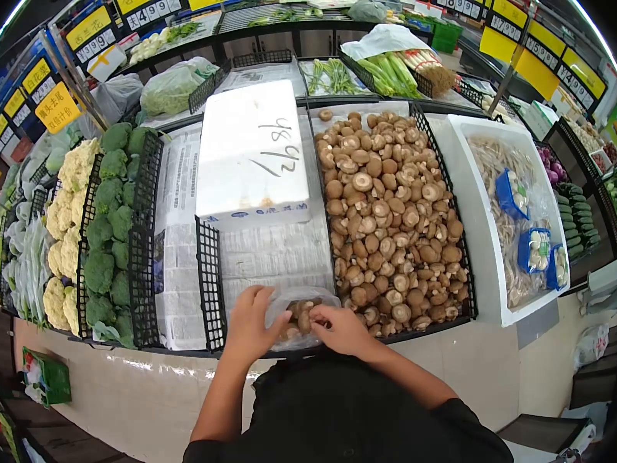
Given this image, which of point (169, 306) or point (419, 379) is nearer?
point (419, 379)

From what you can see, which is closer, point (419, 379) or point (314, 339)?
point (419, 379)

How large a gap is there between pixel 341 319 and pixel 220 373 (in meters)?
0.240

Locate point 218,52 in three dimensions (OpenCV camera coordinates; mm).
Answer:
(-1034, -2154, 2084)

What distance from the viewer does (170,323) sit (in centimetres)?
54.4

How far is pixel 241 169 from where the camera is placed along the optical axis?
54.2cm

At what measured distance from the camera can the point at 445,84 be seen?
2.775ft

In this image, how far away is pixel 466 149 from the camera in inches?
20.36

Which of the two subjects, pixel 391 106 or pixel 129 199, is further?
pixel 391 106

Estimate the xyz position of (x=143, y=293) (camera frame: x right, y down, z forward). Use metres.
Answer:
(-0.504, 0.188, 0.583)

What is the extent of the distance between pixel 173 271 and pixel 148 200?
0.932 feet

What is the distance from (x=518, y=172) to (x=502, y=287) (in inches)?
15.77

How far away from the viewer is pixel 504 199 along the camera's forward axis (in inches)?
18.49

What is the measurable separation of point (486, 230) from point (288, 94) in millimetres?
643

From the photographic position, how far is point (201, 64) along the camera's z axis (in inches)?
38.03

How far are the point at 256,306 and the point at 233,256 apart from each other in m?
0.312

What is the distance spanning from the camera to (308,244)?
0.671m

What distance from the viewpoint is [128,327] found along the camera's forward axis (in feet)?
1.625

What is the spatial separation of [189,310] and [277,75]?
124.0 cm

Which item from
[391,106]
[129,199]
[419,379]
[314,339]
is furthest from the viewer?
[391,106]

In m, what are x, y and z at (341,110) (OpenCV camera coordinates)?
(0.127, -0.448, 0.797)

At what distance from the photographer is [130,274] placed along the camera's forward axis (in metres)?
0.536

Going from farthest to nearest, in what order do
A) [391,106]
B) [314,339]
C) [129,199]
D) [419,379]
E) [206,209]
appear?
[391,106]
[129,199]
[206,209]
[314,339]
[419,379]
